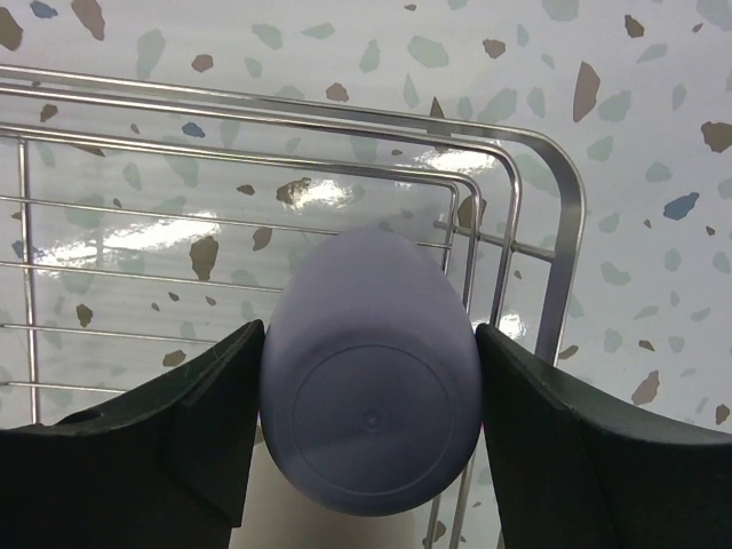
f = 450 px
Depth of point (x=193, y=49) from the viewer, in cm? Maybe 21.3 cm.
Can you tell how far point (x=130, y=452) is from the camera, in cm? Approximately 6.9 cm.
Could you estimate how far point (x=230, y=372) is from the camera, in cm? The depth is 11.3 cm.
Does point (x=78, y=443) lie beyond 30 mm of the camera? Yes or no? Yes
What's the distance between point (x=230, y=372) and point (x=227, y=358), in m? Just about 0.004 m.
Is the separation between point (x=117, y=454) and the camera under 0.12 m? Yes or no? Yes
